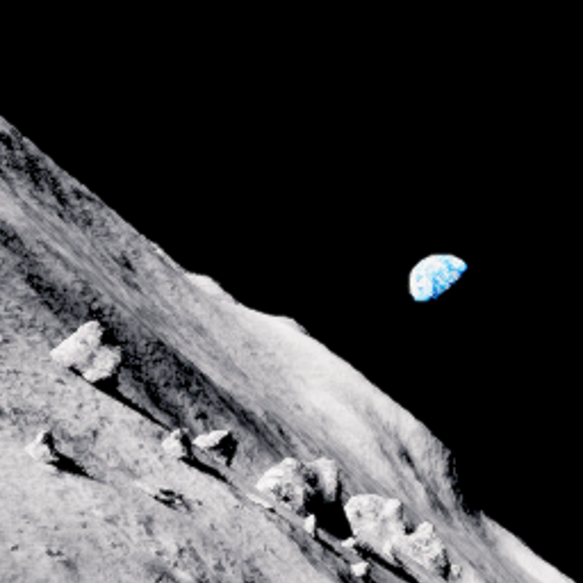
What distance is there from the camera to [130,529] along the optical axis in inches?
1103

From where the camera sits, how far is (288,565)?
39752 millimetres

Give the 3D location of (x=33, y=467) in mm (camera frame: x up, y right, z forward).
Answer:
(-7459, -10717, 30137)

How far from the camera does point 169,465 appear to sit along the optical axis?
165 feet

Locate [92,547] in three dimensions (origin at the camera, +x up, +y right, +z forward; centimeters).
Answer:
(-791, -607, 2200)

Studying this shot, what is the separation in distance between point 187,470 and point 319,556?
11418 mm

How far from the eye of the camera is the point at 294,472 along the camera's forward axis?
7523 centimetres

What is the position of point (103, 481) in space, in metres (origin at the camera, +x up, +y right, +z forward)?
(-9.37, -9.09, 35.08)

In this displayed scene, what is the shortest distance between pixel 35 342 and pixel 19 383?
1642 centimetres

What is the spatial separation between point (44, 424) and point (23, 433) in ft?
14.8

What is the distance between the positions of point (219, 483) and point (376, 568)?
26273 mm

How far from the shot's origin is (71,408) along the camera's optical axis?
49.6 meters

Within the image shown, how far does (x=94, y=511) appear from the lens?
2797 cm

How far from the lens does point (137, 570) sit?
2265 centimetres

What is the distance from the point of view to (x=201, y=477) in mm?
53494

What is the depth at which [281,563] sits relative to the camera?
3952cm
